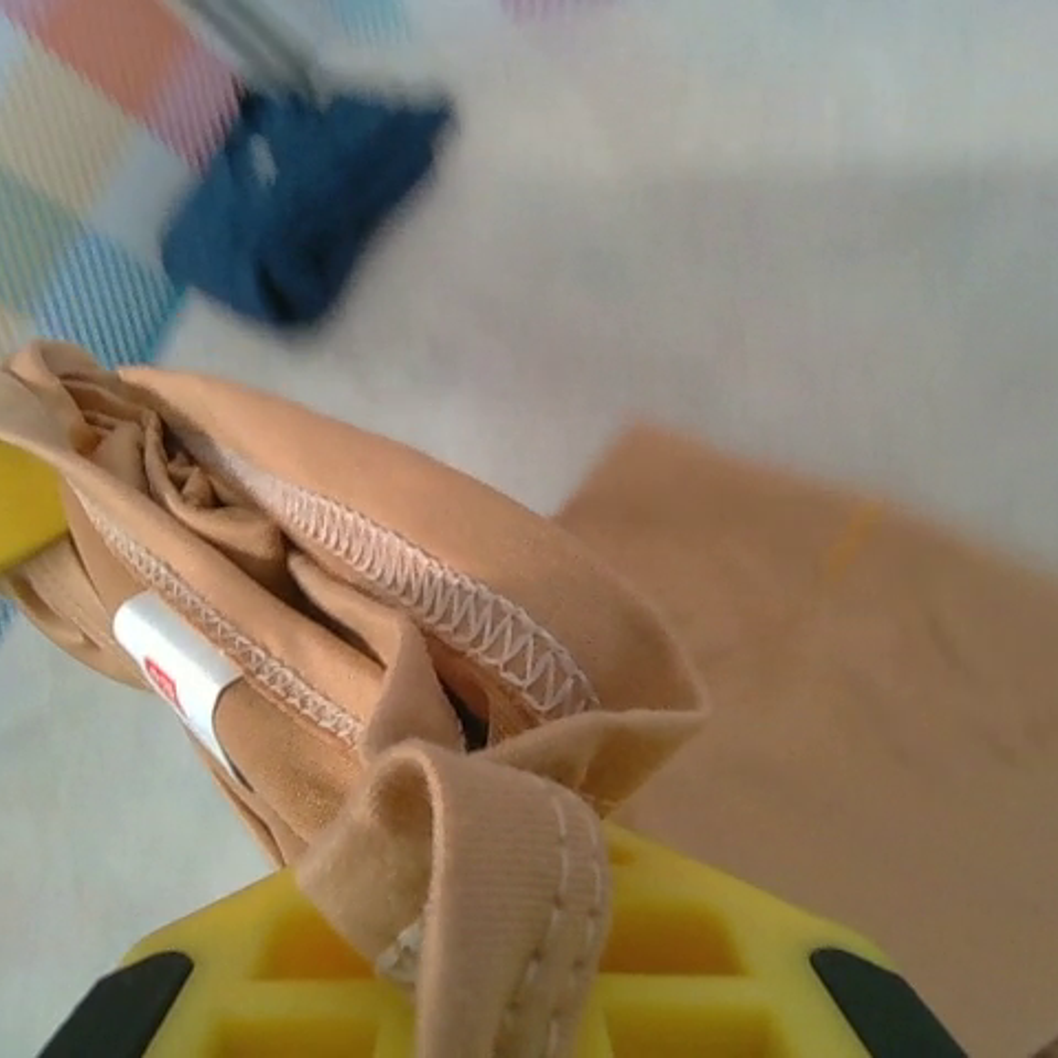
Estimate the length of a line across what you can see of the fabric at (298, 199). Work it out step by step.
True span ≈ 15.1 cm
Endpoints: (233, 310), (359, 97)
Apparent span = √((359 - 233)² + (310 - 97)²) = 247 px
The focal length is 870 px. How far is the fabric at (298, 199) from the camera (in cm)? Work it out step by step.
Distance = focal length · true span / apparent span = 870 · 15.1 / 247 = 53.2 cm
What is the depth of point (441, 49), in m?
0.566
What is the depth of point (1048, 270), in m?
0.269
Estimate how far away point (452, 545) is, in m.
0.104
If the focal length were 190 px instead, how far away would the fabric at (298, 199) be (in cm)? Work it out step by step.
Distance = focal length · true span / apparent span = 190 · 15.1 / 247 = 11.6 cm
